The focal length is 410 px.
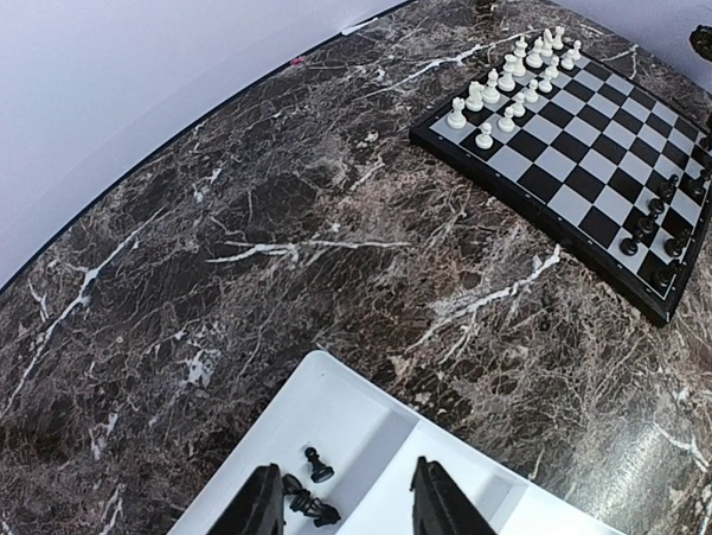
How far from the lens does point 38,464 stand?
9.99 inches

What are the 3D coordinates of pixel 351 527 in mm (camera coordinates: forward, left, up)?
(226, 1, -167)

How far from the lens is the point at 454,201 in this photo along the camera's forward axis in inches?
13.35

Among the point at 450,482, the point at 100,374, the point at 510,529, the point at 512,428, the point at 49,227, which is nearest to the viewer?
the point at 450,482

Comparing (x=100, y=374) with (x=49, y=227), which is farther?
(x=49, y=227)

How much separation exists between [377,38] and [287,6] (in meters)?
0.123

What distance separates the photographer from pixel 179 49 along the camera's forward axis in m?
0.373

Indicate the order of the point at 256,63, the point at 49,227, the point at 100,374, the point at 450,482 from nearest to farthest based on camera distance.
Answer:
the point at 450,482 → the point at 100,374 → the point at 49,227 → the point at 256,63

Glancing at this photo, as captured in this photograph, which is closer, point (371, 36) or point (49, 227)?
point (49, 227)

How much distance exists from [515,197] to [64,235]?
458 millimetres

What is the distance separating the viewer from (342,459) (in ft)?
0.817

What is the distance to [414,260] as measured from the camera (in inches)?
12.47

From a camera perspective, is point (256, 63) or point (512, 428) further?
point (256, 63)

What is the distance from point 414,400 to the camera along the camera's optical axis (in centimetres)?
26.7

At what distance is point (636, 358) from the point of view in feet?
0.850

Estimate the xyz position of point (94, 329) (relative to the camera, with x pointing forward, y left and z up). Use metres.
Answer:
(0.312, 0.236, -0.056)

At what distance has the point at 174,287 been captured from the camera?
1.064ft

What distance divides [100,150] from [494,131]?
0.416 meters

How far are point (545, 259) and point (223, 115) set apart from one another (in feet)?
1.198

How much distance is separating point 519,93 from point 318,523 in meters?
0.394

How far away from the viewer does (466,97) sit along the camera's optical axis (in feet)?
1.262

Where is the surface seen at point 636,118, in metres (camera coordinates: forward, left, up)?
(0.352, -0.309, 0.162)

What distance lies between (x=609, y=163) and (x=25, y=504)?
62.5cm
